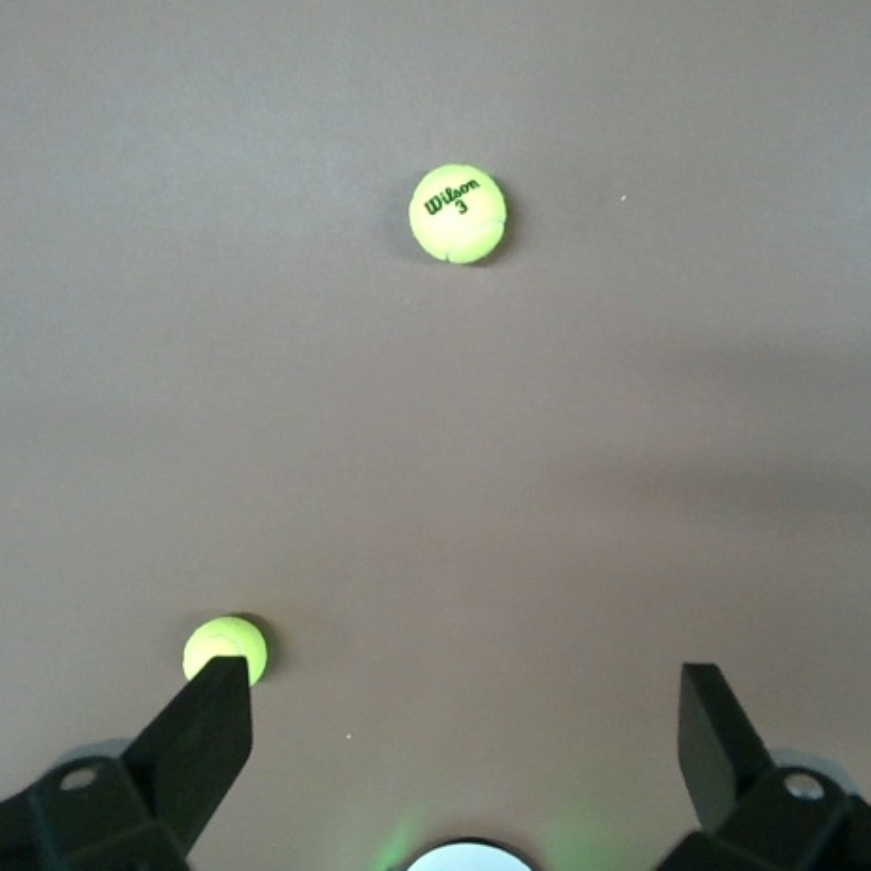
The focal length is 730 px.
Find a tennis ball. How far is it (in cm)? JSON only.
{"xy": [458, 204], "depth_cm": 49.6}
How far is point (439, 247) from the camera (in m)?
0.516
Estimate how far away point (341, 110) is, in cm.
54.3
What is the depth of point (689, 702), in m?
0.143
